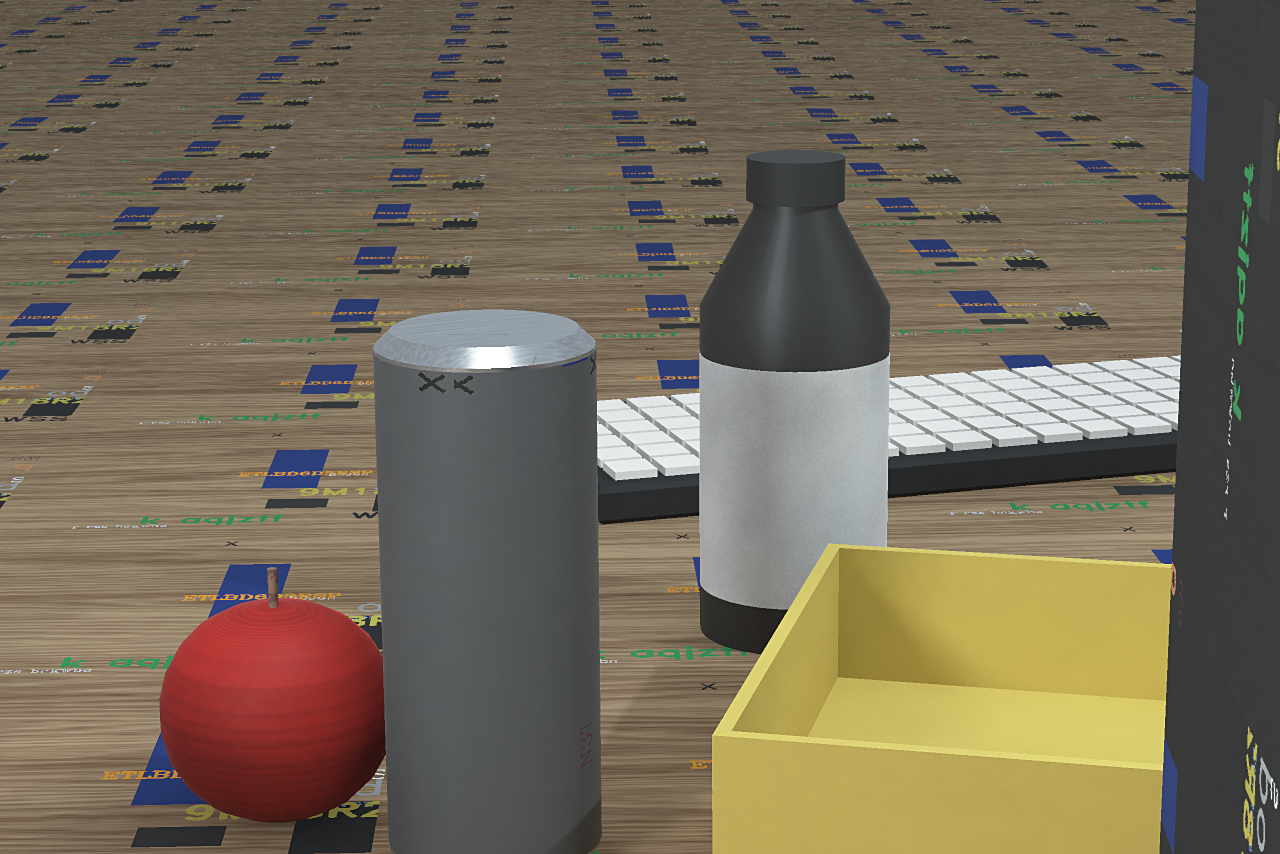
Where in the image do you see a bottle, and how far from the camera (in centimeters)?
(788, 399), 78.2 centimeters

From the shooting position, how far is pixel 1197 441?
420 millimetres

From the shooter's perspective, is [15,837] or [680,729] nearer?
[15,837]

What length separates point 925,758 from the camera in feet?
1.978

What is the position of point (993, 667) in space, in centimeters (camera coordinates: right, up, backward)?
(10.3, -7.0, -76.1)

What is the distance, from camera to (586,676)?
0.631 metres

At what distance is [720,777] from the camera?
0.616 m

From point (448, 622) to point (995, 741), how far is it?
18.2 centimetres

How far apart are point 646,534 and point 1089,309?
0.461m

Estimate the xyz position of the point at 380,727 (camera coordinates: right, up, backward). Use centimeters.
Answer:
(-6.6, -7.6, -66.6)

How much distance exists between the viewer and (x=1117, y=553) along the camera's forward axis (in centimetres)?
90.5

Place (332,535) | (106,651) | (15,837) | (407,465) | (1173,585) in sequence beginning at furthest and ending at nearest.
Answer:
(332,535) → (106,651) → (15,837) → (407,465) → (1173,585)

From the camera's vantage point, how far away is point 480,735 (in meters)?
0.620

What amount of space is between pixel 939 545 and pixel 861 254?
6.17 inches

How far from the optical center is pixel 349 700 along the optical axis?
656 mm

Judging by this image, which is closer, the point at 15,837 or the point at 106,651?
the point at 15,837

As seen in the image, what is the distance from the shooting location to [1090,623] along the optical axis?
2.464 ft

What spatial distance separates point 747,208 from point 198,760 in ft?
3.380
